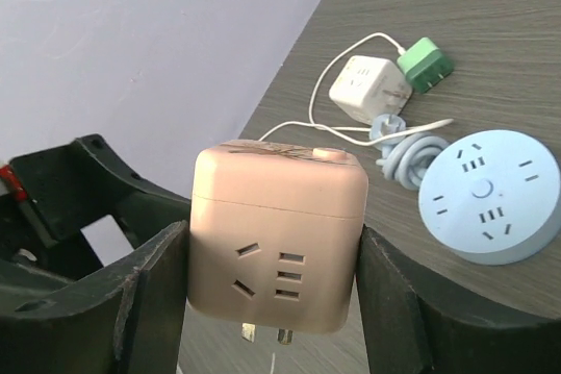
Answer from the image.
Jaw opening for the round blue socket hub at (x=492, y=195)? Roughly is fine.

Around 10 cm

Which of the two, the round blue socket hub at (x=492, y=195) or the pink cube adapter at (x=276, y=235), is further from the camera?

The round blue socket hub

